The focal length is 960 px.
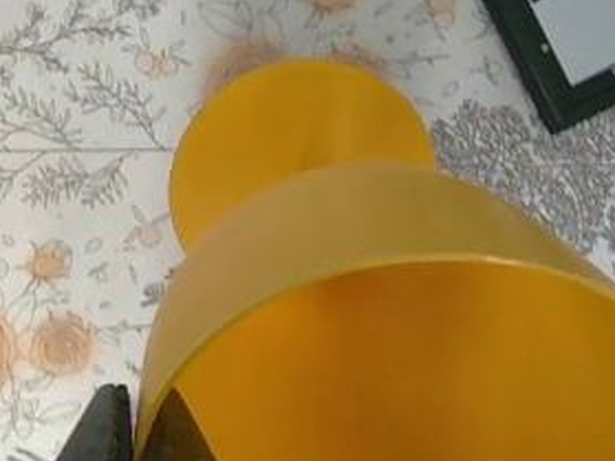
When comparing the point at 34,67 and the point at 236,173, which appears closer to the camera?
the point at 236,173

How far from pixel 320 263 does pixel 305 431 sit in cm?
6.9

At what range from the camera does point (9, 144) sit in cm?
42.2

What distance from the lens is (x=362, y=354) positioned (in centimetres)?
18.6

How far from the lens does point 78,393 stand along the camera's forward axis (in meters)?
0.42

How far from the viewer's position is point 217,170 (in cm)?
26.6

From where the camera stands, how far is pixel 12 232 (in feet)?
1.39

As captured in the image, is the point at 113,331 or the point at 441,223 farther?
the point at 113,331

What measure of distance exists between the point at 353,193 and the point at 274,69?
12.5cm

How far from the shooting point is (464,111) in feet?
1.41

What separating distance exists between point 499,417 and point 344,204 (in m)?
0.06

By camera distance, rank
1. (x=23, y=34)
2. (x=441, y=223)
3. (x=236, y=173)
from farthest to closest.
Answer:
(x=23, y=34) → (x=236, y=173) → (x=441, y=223)

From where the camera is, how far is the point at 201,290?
134mm

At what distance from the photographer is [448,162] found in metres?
0.43

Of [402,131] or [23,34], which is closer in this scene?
[402,131]

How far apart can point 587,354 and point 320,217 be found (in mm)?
55

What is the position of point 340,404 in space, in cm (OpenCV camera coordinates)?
(0.6, 3.3, 18.3)

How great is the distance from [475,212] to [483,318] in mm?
49

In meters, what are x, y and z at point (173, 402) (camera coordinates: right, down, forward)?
(-0.019, 0.024, 0.129)

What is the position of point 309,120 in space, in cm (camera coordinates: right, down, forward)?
(0.0, -3.0, 26.5)

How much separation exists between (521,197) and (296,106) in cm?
19.2

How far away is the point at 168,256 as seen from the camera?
0.43 m

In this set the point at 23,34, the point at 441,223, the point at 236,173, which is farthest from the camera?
the point at 23,34
